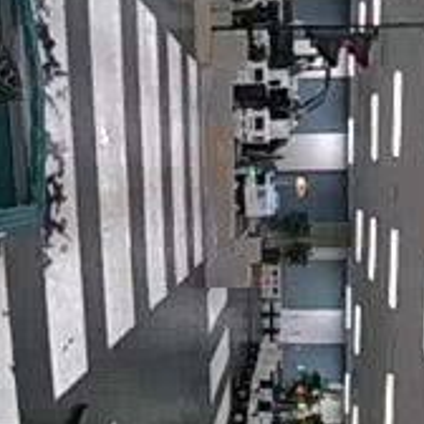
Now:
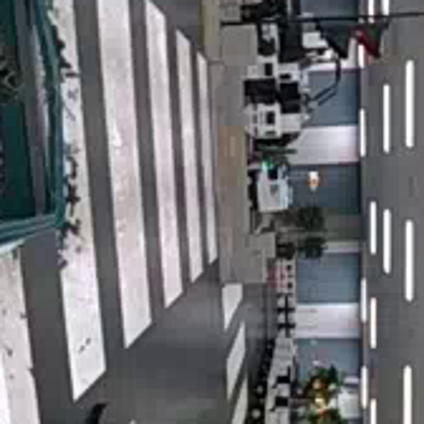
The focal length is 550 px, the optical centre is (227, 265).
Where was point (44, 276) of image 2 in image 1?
[27, 274]
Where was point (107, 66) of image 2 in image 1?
[97, 67]
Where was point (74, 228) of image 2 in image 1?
[59, 227]
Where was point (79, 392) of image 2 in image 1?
[60, 391]
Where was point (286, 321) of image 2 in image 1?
[271, 326]
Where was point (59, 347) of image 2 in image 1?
[41, 345]
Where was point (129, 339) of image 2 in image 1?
[113, 340]
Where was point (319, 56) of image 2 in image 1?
[309, 64]
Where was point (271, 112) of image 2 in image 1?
[260, 117]
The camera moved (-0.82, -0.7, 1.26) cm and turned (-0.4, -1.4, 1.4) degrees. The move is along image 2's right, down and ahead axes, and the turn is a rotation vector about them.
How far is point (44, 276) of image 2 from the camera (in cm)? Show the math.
In image 1: (27, 274)
Lens distortion: small
With the camera's turn undone = (27, 274) rotated by (0.4, 1.4, -1.4) degrees = (42, 275)
Shift in x = 42 - 44 = -2 px, too small to triangulate
Depth ≈ 226.1 cm
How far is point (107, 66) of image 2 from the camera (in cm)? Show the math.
In image 1: (97, 67)
Lens distortion: small
With the camera's turn undone = (97, 67) rotated by (0.4, 1.4, -1.4) degrees = (106, 67)
Shift in x = 106 - 107 = -1 px, too small to triangulate
Depth ≈ 303.2 cm
